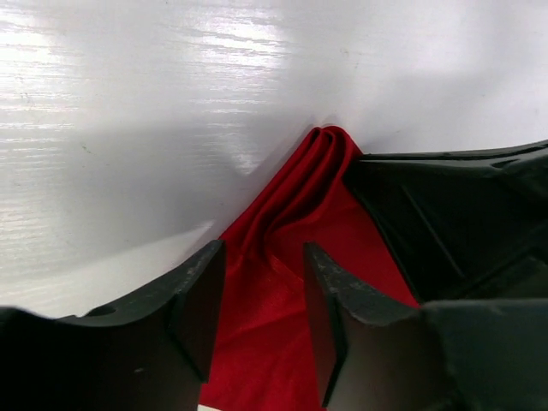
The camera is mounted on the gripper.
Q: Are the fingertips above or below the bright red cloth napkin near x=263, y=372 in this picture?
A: above
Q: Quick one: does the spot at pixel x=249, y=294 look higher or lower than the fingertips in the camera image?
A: lower
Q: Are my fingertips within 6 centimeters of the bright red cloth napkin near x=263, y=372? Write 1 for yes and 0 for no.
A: 0
